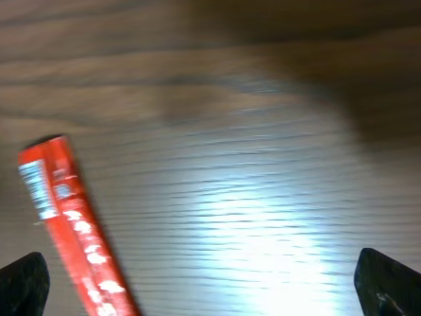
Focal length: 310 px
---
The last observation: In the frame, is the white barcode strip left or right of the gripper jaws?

left

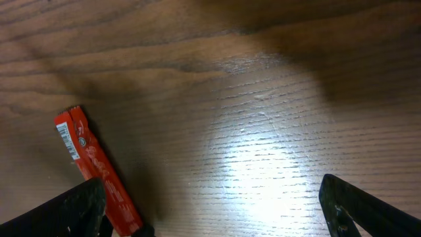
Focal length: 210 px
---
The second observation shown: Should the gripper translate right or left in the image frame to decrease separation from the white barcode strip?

left

